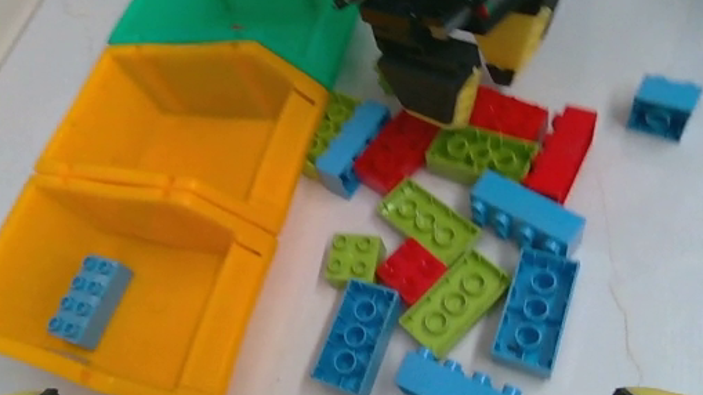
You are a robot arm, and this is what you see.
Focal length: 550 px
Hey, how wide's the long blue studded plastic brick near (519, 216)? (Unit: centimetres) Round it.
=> 3
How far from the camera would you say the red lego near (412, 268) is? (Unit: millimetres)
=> 327
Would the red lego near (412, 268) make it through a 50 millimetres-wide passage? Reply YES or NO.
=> YES
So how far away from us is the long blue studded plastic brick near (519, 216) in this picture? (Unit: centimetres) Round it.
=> 31
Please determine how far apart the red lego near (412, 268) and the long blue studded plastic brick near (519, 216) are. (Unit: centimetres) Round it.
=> 7
